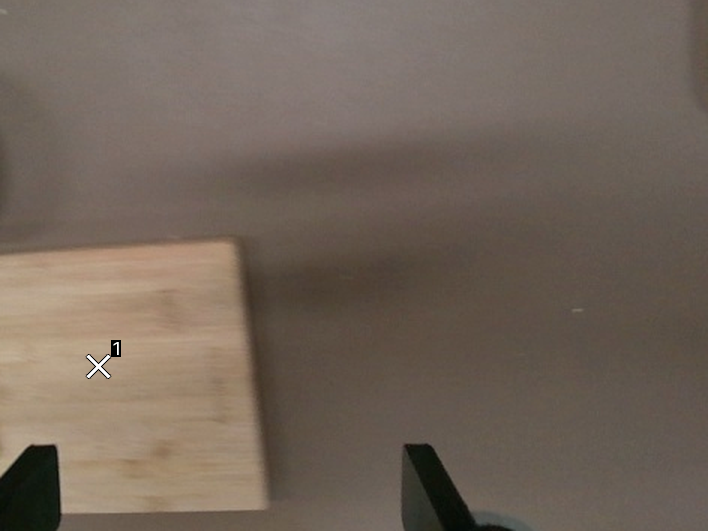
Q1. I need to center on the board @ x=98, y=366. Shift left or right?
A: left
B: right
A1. A

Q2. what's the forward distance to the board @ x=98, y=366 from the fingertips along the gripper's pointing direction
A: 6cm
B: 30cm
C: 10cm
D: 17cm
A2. B

